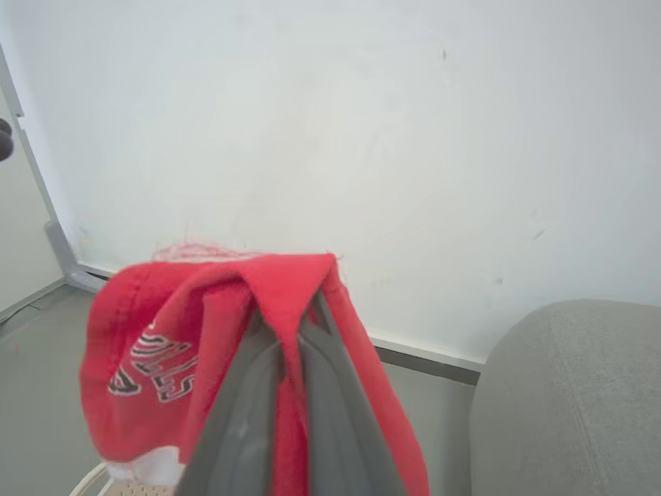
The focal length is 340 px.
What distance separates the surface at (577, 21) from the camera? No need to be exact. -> Roughly 43 cm from the viewpoint.
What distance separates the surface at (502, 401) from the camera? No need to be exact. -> Roughly 40 cm from the viewpoint.
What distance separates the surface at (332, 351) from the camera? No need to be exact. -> Roughly 7 cm from the viewpoint.
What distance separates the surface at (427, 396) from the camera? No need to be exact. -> Roughly 67 cm from the viewpoint.
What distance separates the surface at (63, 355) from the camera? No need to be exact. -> Roughly 74 cm from the viewpoint.
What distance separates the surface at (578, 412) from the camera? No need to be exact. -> Roughly 30 cm from the viewpoint.
